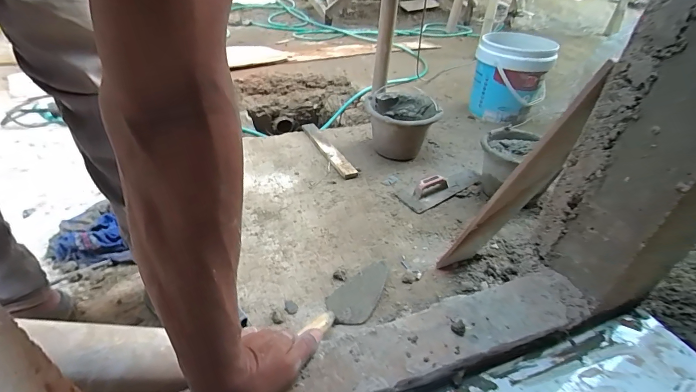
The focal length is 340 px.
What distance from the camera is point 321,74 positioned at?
6.569ft

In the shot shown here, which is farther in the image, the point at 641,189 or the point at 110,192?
the point at 110,192

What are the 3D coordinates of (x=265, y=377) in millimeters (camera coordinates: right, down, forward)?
(-74, 163, 305)

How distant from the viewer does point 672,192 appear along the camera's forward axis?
1.070 feet

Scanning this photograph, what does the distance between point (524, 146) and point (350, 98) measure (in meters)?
0.977

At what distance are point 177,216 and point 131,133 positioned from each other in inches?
2.20

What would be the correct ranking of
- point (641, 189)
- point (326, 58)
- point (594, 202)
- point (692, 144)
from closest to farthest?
point (692, 144) → point (641, 189) → point (594, 202) → point (326, 58)

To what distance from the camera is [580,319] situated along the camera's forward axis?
0.429 m

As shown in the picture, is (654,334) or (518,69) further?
(518,69)

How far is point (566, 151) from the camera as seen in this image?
0.433m

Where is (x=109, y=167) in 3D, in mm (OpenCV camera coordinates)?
(-316, -38, 449)

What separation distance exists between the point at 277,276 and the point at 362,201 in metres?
0.339

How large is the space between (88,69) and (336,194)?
65.5 cm

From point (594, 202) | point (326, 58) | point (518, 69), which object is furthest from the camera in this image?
point (326, 58)

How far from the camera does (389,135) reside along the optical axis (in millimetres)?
1086

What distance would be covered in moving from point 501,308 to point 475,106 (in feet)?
4.350

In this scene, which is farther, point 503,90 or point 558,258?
point 503,90

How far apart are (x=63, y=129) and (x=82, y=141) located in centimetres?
106.1

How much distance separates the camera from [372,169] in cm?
108.2

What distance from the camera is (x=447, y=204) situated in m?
0.964

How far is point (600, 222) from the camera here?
403 millimetres

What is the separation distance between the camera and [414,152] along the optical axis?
1105mm

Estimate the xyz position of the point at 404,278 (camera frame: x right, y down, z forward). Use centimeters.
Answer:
(12.1, 17.6, 72.5)
